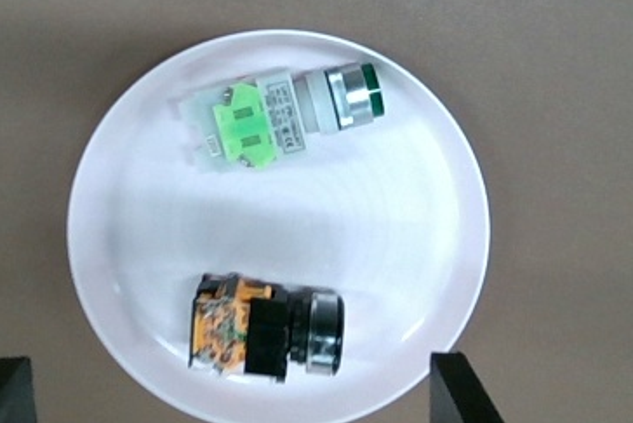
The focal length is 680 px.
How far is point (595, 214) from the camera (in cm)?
30.9
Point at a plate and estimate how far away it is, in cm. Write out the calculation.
Position in the image: (373, 214)
Endpoints: (68, 231), (487, 231)
Apparent span = 487 − 68 = 419 px
Physical span ≈ 18.4 cm
Distance = focal length × physical span / apparent span = 680 × 18.4 / 419 = 29.9 cm
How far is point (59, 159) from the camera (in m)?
0.308
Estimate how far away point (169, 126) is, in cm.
30.1
